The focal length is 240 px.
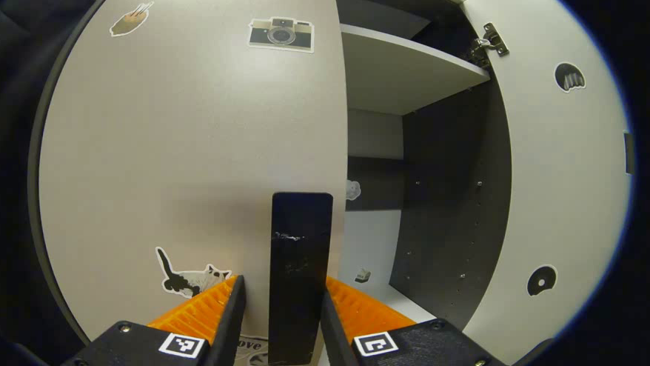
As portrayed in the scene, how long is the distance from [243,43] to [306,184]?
0.395 ft

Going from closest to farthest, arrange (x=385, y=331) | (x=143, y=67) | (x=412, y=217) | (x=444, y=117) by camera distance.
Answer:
(x=385, y=331)
(x=143, y=67)
(x=444, y=117)
(x=412, y=217)

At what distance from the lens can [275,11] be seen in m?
0.136

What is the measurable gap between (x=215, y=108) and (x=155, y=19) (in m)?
0.119

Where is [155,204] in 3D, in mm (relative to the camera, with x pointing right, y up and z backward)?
(-104, -16, -120)

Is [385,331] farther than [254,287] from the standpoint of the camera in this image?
No

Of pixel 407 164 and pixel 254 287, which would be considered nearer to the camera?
pixel 254 287

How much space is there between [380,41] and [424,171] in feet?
0.951

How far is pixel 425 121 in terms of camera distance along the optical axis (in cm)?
40.7

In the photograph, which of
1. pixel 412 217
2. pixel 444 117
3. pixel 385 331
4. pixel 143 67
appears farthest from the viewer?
pixel 412 217

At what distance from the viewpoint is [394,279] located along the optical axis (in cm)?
49.1

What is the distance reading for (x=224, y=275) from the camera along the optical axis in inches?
5.26

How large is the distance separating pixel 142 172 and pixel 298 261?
0.374ft

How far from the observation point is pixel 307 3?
14.3 cm

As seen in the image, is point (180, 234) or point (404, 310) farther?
point (404, 310)

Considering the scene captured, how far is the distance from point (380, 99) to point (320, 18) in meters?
0.260

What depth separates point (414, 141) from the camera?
0.447 metres

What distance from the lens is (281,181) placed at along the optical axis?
0.461ft

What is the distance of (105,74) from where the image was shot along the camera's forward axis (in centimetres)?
10.1

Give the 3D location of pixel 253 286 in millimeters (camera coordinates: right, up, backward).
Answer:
(-44, -79, -139)

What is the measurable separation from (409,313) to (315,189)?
0.404m

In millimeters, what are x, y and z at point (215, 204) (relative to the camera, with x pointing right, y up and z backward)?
(-65, -16, -131)

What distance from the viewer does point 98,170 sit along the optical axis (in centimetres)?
10.5
